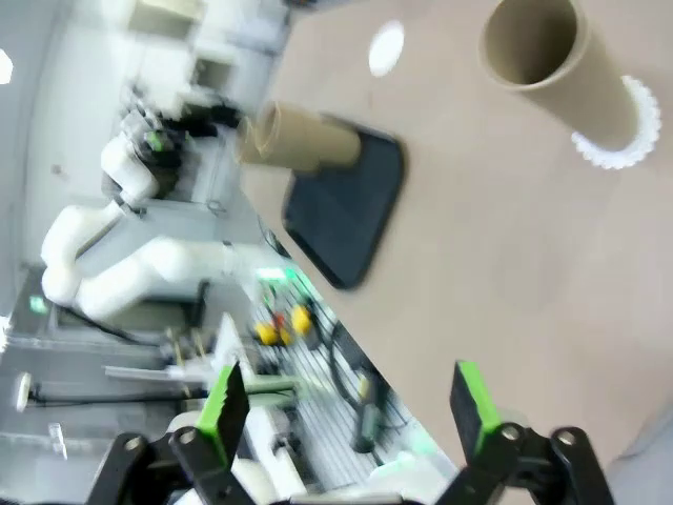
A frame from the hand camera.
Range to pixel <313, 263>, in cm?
~71.8 centimetres

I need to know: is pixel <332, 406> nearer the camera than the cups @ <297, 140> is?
nope

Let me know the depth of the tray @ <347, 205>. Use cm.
~64.2 centimetres

